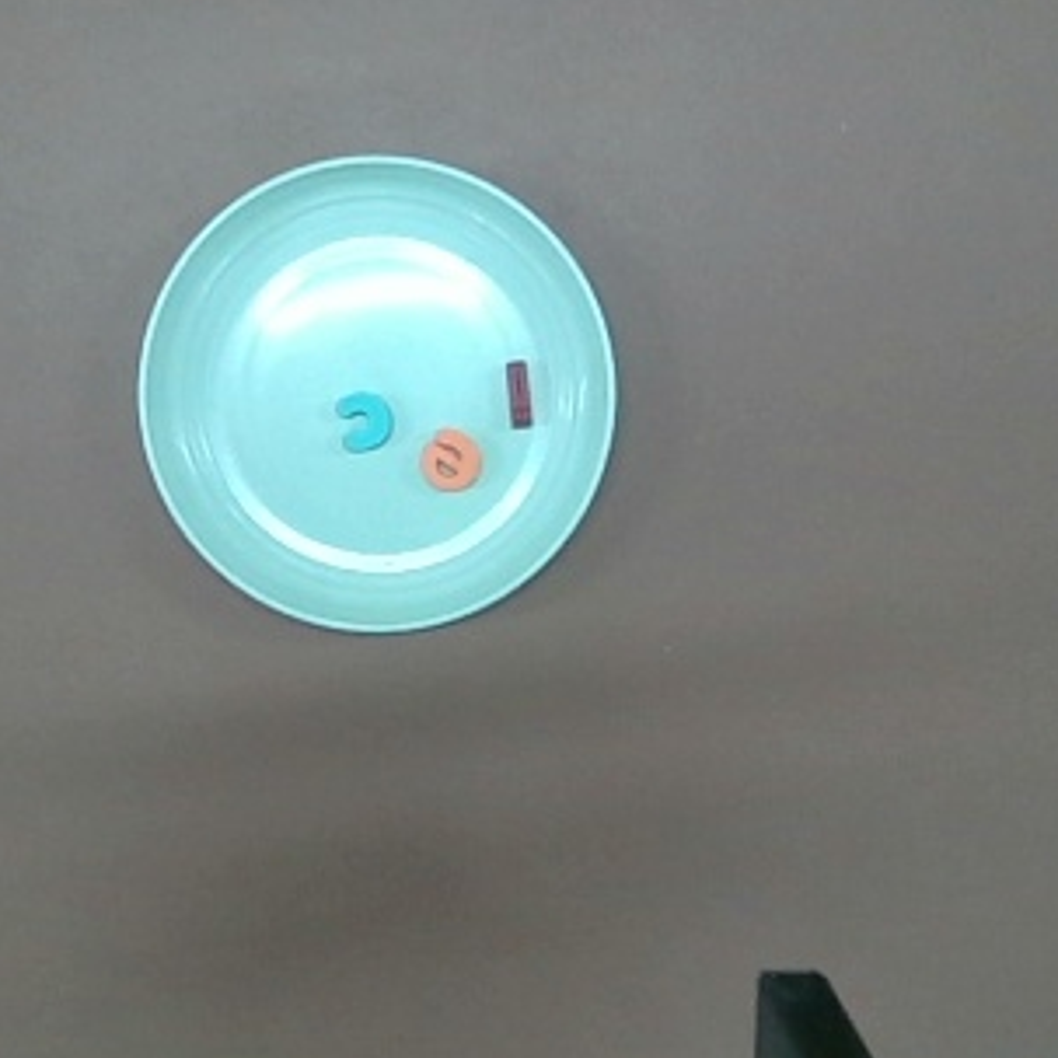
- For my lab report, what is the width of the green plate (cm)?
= 19.7
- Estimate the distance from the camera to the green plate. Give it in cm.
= 57.4
